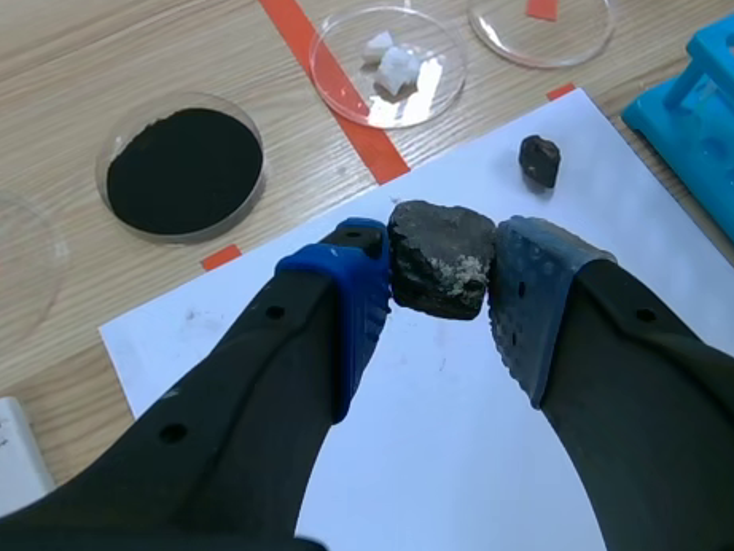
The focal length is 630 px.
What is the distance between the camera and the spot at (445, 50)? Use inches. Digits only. 14.8
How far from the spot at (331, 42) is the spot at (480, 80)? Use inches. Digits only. 3.7
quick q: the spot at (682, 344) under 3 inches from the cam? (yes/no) no
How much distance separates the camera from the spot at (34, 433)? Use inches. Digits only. 11.5
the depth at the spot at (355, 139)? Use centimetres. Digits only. 35.3
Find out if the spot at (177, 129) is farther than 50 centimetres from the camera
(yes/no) no
